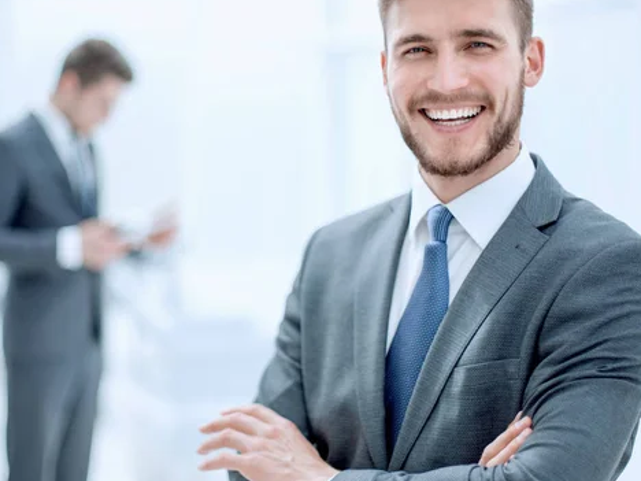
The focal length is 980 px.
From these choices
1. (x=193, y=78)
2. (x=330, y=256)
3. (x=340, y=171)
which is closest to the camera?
(x=330, y=256)

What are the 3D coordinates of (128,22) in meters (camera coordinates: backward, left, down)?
(-8.47, 1.67, -1.89)

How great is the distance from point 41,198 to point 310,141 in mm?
1709

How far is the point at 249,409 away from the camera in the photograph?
4.47 feet

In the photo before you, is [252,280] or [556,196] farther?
[252,280]

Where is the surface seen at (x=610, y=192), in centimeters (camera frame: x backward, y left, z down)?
(-248, -72, -12)

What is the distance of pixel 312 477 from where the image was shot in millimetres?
1242

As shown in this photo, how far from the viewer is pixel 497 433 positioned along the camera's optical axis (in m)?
1.17

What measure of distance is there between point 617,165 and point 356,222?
121cm

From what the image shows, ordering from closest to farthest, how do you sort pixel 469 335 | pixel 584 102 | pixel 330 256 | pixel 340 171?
pixel 469 335, pixel 330 256, pixel 584 102, pixel 340 171

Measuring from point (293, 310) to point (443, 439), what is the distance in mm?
359

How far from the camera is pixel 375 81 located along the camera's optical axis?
408 centimetres

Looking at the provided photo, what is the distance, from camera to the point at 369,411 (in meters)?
1.24

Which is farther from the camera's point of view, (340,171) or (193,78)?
(193,78)

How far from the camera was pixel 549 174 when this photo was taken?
50.2 inches

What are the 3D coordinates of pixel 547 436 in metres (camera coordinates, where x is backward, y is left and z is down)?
(-1.08, -0.25, 0.21)

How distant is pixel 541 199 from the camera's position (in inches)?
48.7

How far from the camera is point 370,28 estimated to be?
12.9 ft

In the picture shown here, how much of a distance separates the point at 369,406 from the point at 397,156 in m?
2.69

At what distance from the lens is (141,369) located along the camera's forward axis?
5282 millimetres

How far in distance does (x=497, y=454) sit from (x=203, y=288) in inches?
168

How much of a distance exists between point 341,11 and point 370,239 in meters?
3.02
